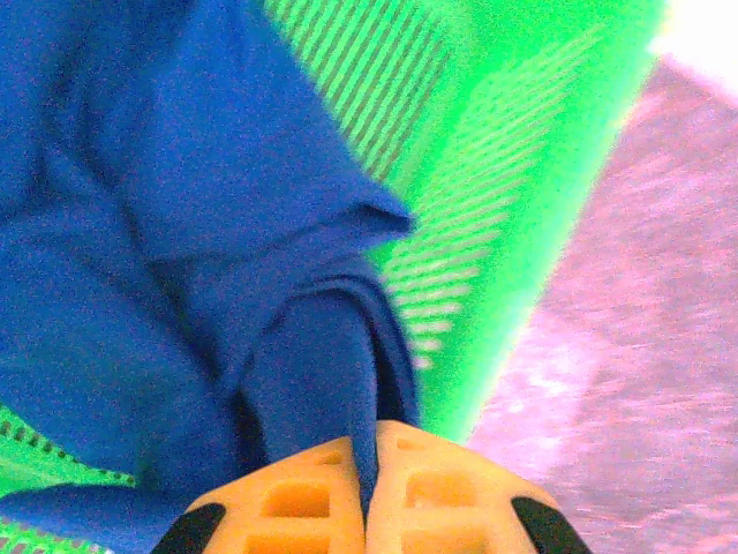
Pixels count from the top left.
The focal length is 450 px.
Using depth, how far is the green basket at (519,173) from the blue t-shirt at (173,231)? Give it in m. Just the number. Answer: 0.139
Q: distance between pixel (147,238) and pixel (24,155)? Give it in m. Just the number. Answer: 0.053
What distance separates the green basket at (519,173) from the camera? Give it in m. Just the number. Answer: 0.165
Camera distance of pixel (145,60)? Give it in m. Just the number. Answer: 0.184
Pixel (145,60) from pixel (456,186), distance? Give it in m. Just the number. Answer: 0.140
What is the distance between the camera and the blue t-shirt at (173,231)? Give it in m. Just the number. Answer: 0.187
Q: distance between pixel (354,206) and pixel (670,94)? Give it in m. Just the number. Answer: 0.216
